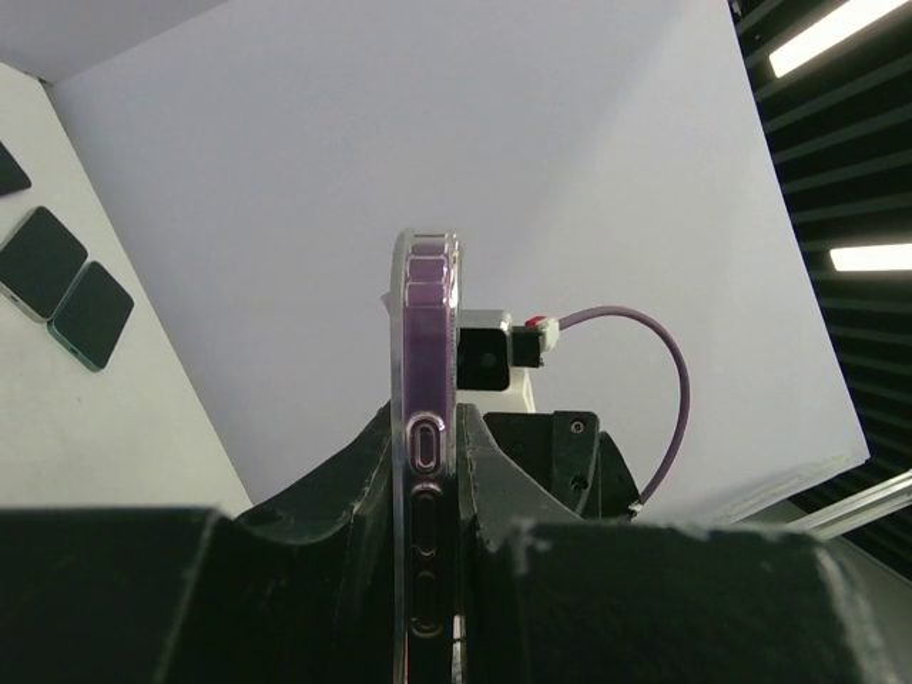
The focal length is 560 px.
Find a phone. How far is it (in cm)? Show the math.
Pixel: (87, 324)
Edge pixels: (66, 298), (120, 333)
Size in the image = sqrt((120 - 66)^2 + (333 - 298)^2) = 64 px
True size ≈ 7.0 cm
Depth = focal length * true size / size in the image = 560 * 7.0 / 64 = 61.2 cm
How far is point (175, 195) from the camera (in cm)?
79.0
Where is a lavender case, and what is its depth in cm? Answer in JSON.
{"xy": [425, 260], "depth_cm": 9.7}
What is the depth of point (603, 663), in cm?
2.9
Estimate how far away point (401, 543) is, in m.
0.094
